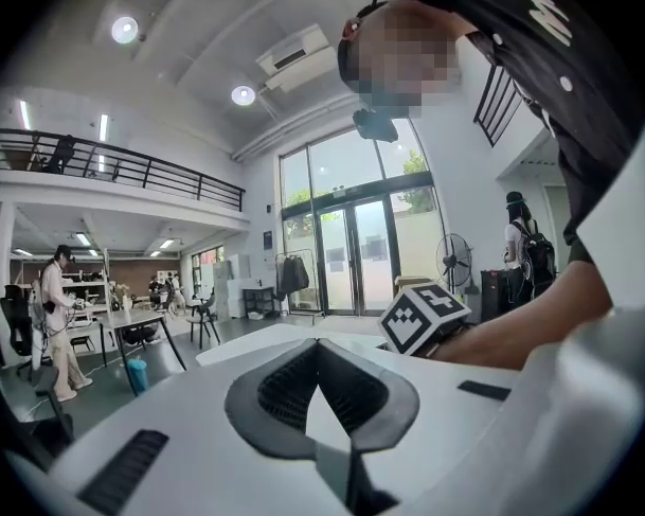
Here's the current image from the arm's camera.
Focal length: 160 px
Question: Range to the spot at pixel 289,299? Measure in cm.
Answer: 386.9 cm

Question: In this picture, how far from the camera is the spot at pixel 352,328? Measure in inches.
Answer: 99.5 in

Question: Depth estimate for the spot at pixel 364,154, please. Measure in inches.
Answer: 120.1 in

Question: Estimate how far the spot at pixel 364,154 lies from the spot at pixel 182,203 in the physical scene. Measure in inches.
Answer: 152.2 in

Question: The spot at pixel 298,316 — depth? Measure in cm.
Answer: 349.7 cm

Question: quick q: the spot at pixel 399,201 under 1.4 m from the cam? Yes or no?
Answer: No

